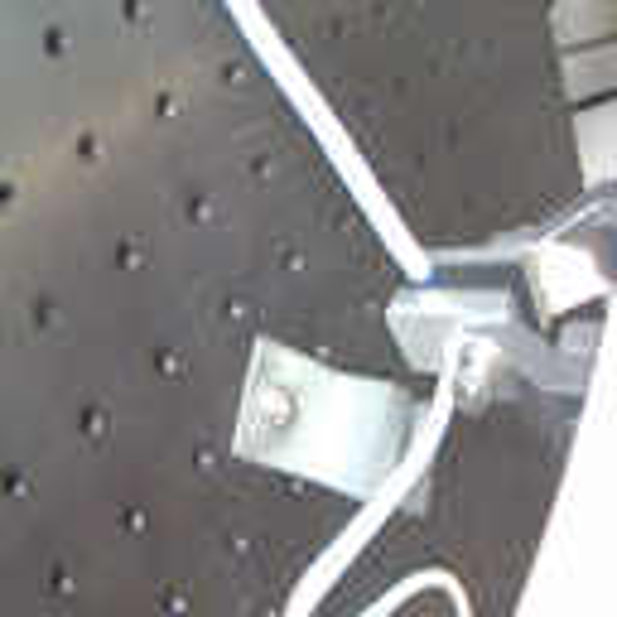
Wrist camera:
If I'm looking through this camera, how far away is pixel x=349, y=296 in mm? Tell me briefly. Close to 178 mm.
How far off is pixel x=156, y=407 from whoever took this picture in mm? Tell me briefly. Roughly 137 mm.
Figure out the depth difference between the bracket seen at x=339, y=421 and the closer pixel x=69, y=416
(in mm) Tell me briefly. 44 mm farther.
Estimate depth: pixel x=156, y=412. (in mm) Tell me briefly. Roughly 137 mm from the viewpoint.
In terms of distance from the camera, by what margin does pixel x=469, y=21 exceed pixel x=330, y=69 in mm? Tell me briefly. Just about 51 mm.
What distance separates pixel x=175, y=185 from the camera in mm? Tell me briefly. Close to 139 mm.
